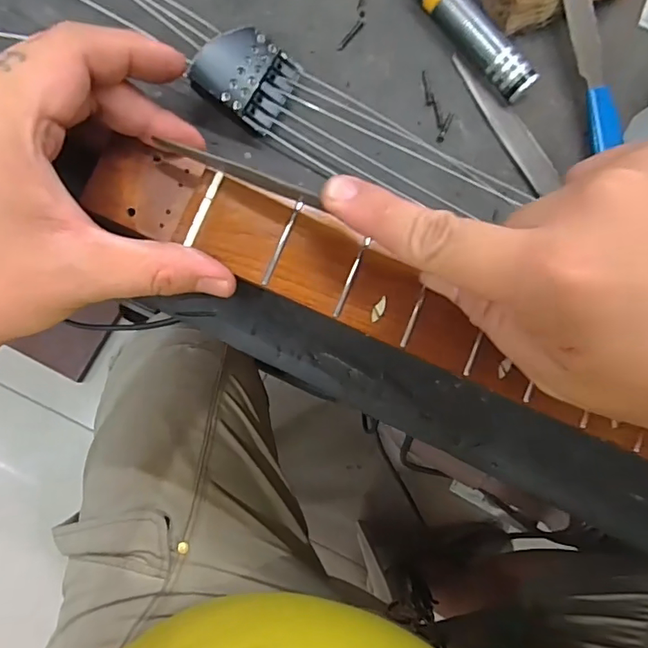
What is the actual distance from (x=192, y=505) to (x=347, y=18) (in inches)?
14.35

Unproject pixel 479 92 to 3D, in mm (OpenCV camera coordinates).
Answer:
(82, -124, 280)

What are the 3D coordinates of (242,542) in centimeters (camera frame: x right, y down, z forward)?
(-7.3, 19.0, 42.5)

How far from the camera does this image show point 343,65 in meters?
0.270

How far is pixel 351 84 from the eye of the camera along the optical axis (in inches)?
10.63

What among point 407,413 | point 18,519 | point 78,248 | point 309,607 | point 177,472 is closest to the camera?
point 78,248

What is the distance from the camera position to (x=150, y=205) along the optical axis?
0.226 metres

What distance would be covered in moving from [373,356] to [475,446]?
0.233 feet

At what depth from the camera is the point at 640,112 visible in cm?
28.9

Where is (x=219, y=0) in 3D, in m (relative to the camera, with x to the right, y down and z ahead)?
(-0.056, -0.168, 0.264)

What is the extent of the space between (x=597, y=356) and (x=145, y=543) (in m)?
0.359

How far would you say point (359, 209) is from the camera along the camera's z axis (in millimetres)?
195

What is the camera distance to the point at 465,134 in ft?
0.913

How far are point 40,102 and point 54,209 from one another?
36 mm

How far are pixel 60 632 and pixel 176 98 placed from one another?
16.76 inches

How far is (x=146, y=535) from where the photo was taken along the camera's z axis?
38.8 centimetres

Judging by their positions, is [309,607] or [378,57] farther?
[309,607]

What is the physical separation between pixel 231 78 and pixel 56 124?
92 mm

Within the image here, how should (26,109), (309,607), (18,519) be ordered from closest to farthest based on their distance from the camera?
(26,109)
(309,607)
(18,519)

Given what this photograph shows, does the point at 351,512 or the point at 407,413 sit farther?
the point at 351,512

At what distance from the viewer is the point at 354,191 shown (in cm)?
19.6

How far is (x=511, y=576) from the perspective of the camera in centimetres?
65.9

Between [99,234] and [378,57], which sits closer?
[99,234]
